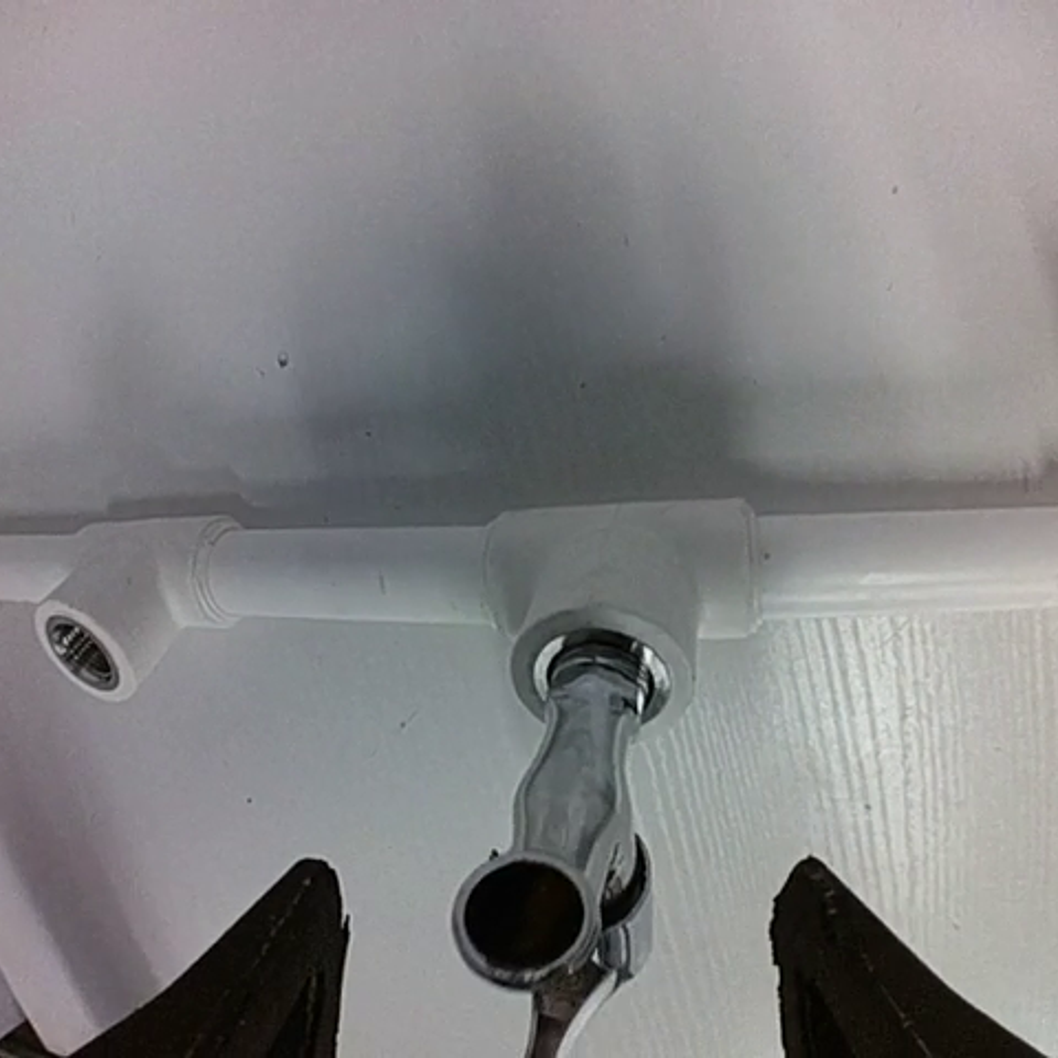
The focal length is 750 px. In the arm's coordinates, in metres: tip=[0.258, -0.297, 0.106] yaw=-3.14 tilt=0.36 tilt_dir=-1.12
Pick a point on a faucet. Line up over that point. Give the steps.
Faucet: pixel (554, 913)
Going straight down, the gripper lands at: (570, 895)
Gap right in the picture ≈ -0.001 m
Gap up in the picture ≈ 0.000 m
Picture right, in the arm's axes = (cos(yaw), sin(yaw)) = (cos(-3.14), sin(-3.14)) = (-1.000, -0.002)
Picture up, in the arm's axes = (-sin(yaw), cos(yaw)) = (0.002, -1.000)
Move = gap right * picture right + gap up * picture up = -0.001 * (-1.000, -0.002) + 0.000 * (0.002, -1.000) = (0.001, 0.000) m
Goal = tip + move = (0.258, -0.297) + (0.001, 0.000) = (0.259, -0.297) m
Length of the move = sqrt(0.001^2 + 0.000^2) = 0.001 m
Lined up before the move (within 0.02 m)? 0.001 < 0.02, so yes
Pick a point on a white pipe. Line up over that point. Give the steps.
White pipe: pixel (935, 560)
Going straight down, the gripper lands at: (570, 895)
Gap right in the picture ≈ 0.072 m
Gap up in the picture ≈ 0.033 m
Picture right, in the arm's axes = (cos(yaw), sin(yaw)) = (cos(-3.14), sin(-3.14)) = (-1.000, -0.002)
Picture up, in the arm's axes = (-sin(yaw), cos(yaw)) = (0.002, -1.000)
Move = gap right * picture right + gap up * picture up = 0.072 * (-1.000, -0.002) + 0.033 * (0.002, -1.000) = (-0.072, -0.033) m
Goal = tip + move = (0.258, -0.297) + (-0.072, -0.033) = (0.186, -0.330) m
Length of the move = sqrt((-0.072)^2 + (-0.033)^2) = 0.079 m
Lined up before the move (within 0.02 m)? 0.079 >= 0.02, so no
